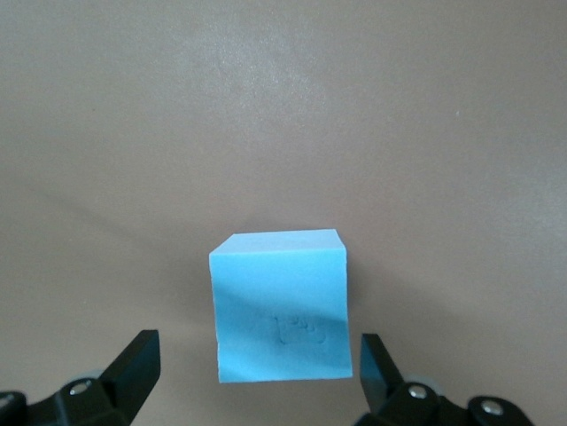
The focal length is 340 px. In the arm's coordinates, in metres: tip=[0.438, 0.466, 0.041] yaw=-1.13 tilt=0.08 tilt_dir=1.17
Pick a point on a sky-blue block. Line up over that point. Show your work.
Sky-blue block: at (278, 281)
Spot straight below the gripper: (263, 339)
Gap right in the picture ~ 0.008 m
Gap up in the picture ~ 0.032 m
Picture right, in the arm's axes = (cos(yaw), sin(yaw)) = (cos(-1.13), sin(-1.13)) = (0.427, -0.904)
Picture up, in the arm's axes = (-sin(yaw), cos(yaw)) = (0.904, 0.427)
Move = gap right * picture right + gap up * picture up = 0.008 * (0.427, -0.904) + 0.032 * (0.904, 0.427) = (0.032, 0.006) m
New position = tip + move = (0.438, 0.466) + (0.032, 0.006) = (0.470, 0.472) m
Distance to move = sqrt(0.032**2 + 0.006**2) = 0.033 m
Lined up already (within 0.02 m)? 0.033 >= 0.02, so no
